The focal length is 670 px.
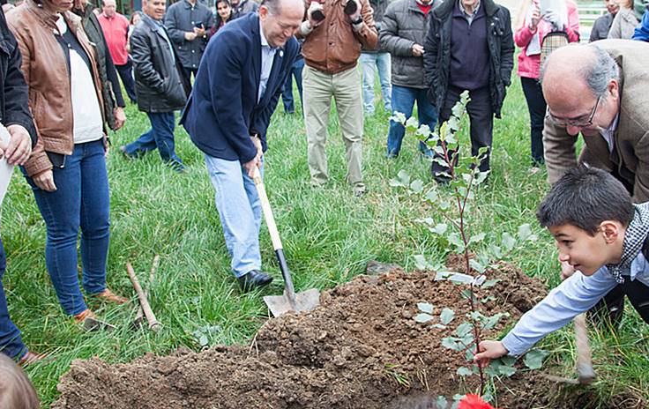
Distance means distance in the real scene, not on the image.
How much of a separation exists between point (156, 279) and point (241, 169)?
2.76ft

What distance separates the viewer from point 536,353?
2532 mm

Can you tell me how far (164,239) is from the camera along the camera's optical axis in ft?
15.4

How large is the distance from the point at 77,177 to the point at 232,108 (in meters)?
0.96

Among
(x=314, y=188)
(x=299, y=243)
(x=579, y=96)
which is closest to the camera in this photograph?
(x=579, y=96)

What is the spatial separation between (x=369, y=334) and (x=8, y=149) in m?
1.81

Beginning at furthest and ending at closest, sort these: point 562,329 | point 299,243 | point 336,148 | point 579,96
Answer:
point 336,148
point 299,243
point 562,329
point 579,96

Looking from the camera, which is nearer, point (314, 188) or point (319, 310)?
point (319, 310)

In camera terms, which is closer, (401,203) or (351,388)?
(351,388)

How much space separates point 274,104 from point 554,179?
78.1 inches

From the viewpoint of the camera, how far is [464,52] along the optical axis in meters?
5.70

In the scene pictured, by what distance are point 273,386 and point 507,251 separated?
1.22 metres

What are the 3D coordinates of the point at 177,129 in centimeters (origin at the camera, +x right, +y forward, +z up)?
(-192, 883, 99)

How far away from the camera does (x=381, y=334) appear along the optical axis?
3.26 meters

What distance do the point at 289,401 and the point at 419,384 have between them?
591 mm

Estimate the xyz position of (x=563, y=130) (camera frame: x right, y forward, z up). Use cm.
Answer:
(121, 333, 38)

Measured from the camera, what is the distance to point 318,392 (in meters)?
2.96

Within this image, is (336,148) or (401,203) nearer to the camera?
(401,203)

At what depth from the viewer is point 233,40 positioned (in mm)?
3828

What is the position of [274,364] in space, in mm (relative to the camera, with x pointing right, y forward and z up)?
(-230, 3098, -743)

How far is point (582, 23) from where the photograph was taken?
19576 millimetres

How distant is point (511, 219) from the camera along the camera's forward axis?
4.65 m

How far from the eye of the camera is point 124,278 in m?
4.20
